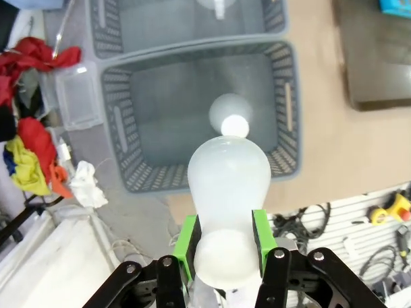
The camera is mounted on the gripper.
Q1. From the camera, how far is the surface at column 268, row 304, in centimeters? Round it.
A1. 7

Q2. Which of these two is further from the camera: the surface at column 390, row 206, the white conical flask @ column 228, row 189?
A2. surface at column 390, row 206

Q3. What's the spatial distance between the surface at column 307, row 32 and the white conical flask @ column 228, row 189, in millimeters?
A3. 413

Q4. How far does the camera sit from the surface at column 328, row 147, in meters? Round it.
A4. 0.49

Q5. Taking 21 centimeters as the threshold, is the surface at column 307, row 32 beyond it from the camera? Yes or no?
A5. yes

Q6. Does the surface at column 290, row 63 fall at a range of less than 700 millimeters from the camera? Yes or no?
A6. yes

